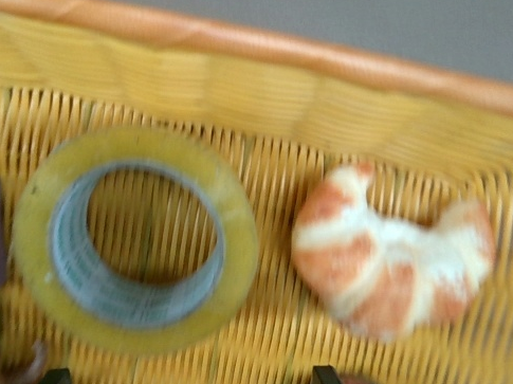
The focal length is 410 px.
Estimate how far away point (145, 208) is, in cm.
23.4
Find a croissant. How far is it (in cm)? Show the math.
Pixel: (385, 275)
Edge pixels: (294, 225), (478, 289)
Span in the image = √((478 - 294)² + (289 - 225)²) = 195 px
Physical span ≈ 9.3 cm
Depth = focal length · physical span / span in the image = 410 · 9.3 / 195 = 19.6 cm
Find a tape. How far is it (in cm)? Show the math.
Pixel: (123, 314)
Edge pixels: (13, 241), (256, 241)
Span in the image = 256 - 13 = 243 px
Physical span ≈ 11.0 cm
Depth = focal length · physical span / span in the image = 410 · 11.0 / 243 = 18.6 cm
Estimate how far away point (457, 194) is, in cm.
21.5
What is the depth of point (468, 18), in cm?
21.1
